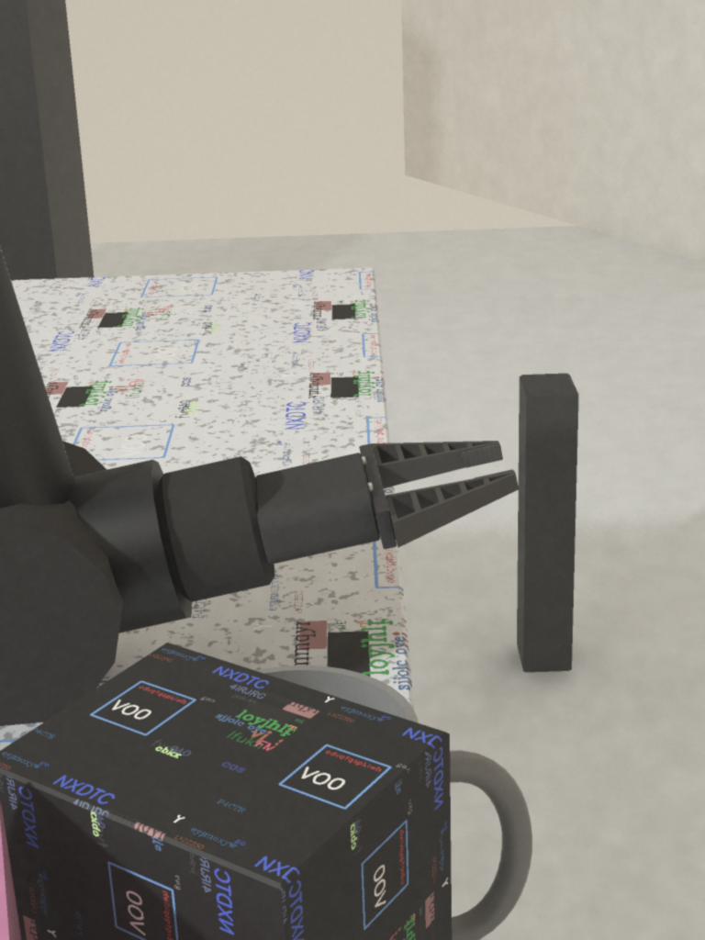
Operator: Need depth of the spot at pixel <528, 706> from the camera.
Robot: Roughly 2.04 meters.
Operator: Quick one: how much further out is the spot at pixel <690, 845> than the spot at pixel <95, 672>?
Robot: Estimated 1.12 meters.
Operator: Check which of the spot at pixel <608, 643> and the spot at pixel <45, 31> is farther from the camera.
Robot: The spot at pixel <45, 31> is the more distant one.
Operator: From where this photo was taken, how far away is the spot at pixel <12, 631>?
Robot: It's 0.61 meters away.
